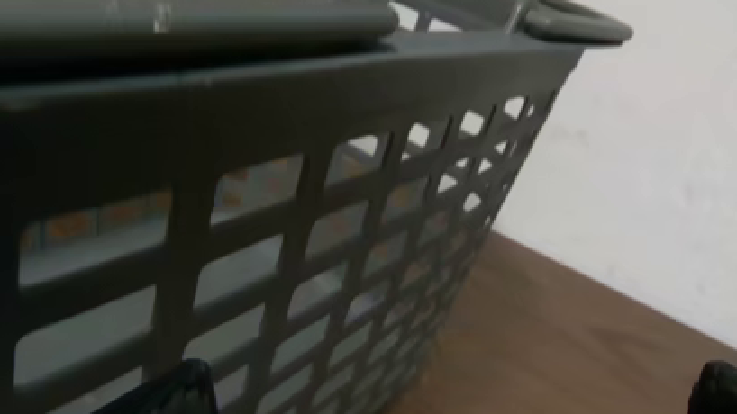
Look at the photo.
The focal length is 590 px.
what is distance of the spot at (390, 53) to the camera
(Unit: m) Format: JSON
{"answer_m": 0.122}
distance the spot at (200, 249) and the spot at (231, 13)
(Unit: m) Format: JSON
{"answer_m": 0.058}
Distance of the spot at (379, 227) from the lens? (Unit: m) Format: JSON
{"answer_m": 0.196}
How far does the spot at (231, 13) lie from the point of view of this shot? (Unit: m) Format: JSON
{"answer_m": 0.083}
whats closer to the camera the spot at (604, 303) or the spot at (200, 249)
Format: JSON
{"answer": "spot at (200, 249)"}
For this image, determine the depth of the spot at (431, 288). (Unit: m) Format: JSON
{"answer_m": 0.287}
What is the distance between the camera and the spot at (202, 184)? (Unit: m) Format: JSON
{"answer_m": 0.111}
